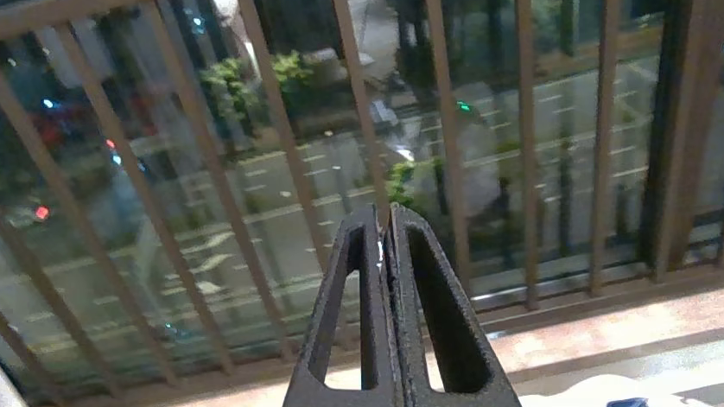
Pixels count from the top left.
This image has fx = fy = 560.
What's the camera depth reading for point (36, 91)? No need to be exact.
85 centimetres
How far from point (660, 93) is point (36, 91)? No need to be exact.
100 centimetres
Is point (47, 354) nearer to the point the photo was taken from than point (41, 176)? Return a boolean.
False
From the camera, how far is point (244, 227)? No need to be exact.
103 centimetres
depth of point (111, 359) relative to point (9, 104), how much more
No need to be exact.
31 centimetres
